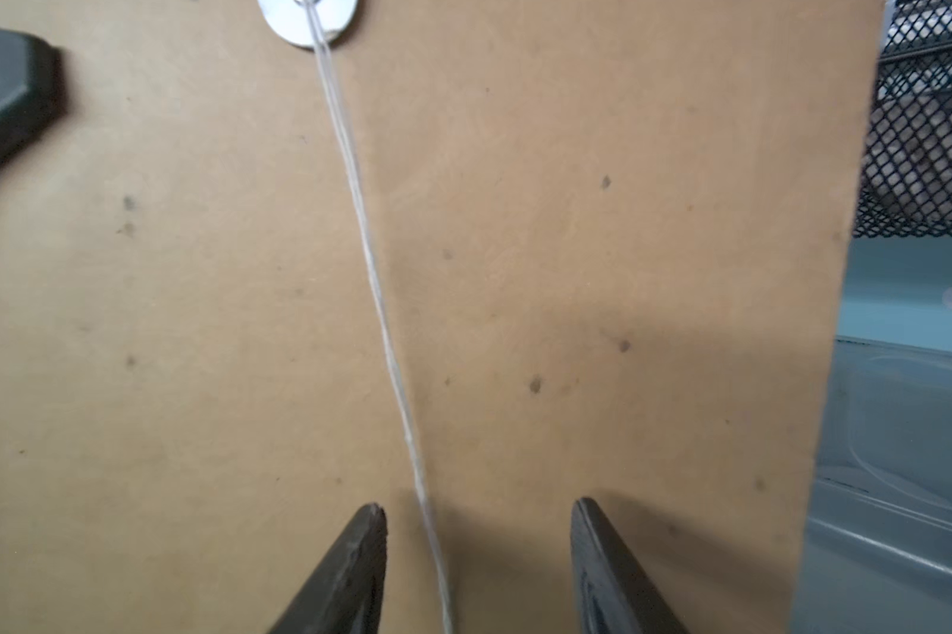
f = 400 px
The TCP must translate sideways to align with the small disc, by 0.052 m left.
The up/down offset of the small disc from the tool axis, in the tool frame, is 0.107 m up.
